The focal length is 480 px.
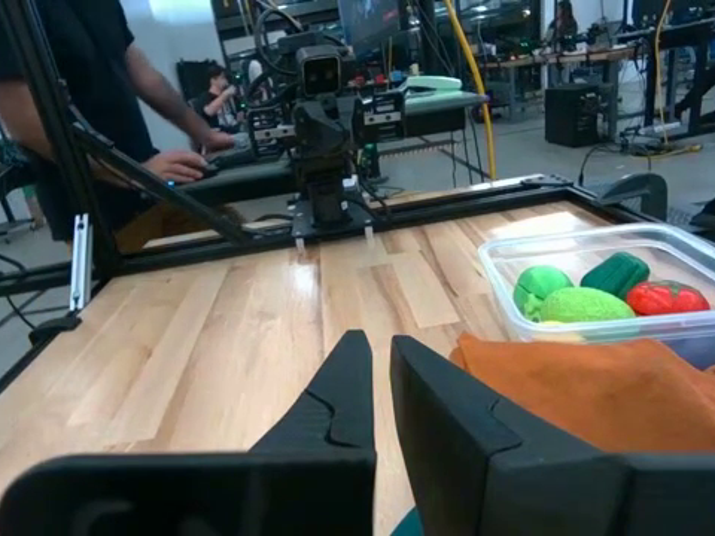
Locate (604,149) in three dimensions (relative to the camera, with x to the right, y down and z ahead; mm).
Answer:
(2160, -1041, 4393)

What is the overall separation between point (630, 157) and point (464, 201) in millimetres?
3831

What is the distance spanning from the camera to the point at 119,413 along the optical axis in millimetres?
411

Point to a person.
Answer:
[76,90]

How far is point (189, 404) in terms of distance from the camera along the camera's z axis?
1.342 ft

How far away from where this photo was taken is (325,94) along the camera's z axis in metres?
0.576

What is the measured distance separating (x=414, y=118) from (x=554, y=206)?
0.399 m

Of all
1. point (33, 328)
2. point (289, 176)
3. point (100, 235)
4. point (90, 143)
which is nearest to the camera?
point (33, 328)

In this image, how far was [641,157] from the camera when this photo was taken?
3953 mm

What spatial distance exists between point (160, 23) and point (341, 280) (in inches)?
206.07

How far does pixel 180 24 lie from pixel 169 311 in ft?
17.076

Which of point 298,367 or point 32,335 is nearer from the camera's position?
point 298,367

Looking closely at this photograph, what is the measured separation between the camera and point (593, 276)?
1.417 ft

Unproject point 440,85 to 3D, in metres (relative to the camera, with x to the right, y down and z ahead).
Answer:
(0.176, -0.392, 1.056)

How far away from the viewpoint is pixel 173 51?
192.20 inches

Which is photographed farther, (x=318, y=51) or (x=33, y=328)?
(x=33, y=328)

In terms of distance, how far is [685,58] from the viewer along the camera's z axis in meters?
4.152

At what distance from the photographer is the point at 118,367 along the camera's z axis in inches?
19.14
